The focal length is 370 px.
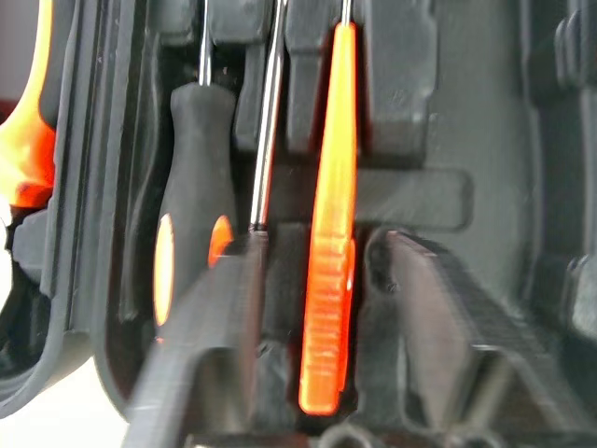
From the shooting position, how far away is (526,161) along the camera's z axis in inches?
4.26

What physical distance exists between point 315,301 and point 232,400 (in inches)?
1.46

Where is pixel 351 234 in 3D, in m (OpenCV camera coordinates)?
(0.014, 0.002, 0.098)

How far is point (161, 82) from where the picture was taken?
0.11 metres

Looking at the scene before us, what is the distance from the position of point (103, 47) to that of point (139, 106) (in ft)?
0.07

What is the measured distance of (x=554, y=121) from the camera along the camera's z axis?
0.10 meters

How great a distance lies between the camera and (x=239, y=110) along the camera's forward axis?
108 mm

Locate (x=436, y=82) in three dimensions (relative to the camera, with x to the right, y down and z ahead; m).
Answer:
(0.037, -0.038, 0.097)

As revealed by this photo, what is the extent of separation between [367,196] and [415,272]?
3.8cm

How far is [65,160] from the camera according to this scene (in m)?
0.10

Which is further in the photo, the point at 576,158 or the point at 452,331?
the point at 576,158

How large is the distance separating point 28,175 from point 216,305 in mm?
81

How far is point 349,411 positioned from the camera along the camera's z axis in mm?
97

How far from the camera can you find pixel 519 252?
4.21 inches

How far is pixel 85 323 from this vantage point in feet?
0.34

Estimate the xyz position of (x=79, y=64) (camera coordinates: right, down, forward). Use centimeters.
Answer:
(-6.3, -4.7, 10.5)

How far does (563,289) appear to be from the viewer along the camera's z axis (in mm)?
95

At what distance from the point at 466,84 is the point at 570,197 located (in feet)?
0.14

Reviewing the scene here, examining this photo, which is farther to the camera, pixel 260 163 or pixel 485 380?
pixel 260 163

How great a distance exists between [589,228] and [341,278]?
64mm
